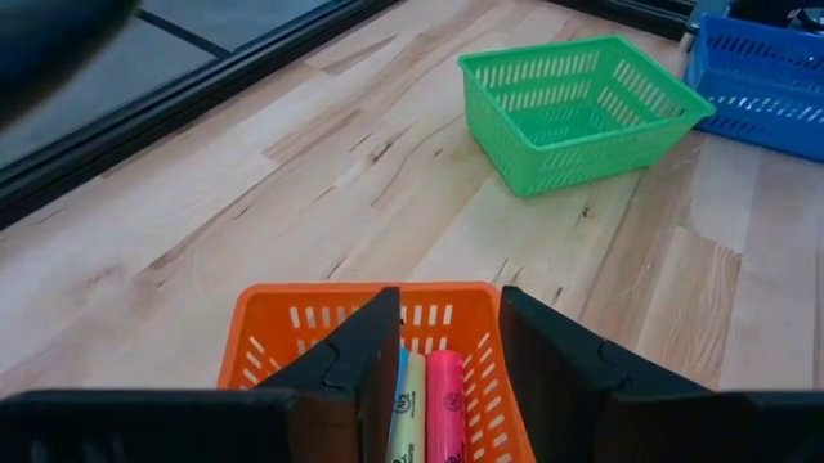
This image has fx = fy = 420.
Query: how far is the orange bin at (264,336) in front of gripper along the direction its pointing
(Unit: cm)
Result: 6.1 cm.
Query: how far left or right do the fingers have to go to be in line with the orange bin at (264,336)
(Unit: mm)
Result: Left by 77 mm.
